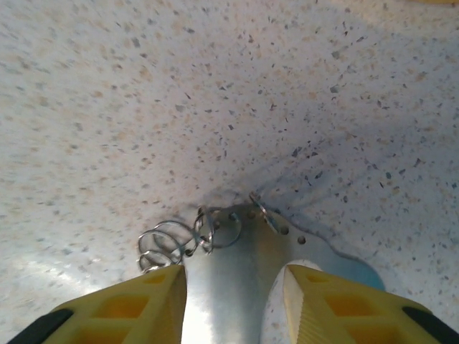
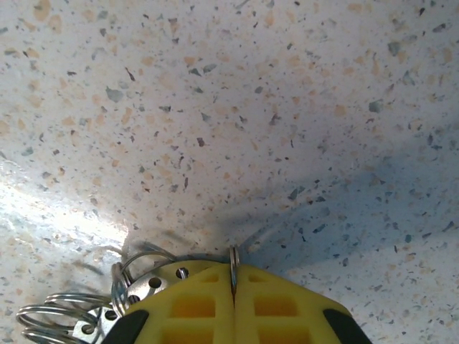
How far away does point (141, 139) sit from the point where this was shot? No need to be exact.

0.08 metres

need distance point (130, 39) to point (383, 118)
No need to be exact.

0.08 metres

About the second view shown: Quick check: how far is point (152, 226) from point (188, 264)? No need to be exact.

0.02 metres

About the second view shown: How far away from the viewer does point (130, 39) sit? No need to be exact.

0.07 metres

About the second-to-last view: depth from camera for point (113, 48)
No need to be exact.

0.14 metres

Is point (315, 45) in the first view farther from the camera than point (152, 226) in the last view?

yes

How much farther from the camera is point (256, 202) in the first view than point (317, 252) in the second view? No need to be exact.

0.04 metres

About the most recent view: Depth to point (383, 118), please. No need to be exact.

0.09 metres

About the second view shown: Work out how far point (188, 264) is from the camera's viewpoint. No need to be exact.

0.09 metres

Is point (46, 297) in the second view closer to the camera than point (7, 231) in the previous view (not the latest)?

yes

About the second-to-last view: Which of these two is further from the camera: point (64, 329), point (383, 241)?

point (383, 241)

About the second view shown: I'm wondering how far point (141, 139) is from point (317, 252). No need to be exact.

0.07 metres

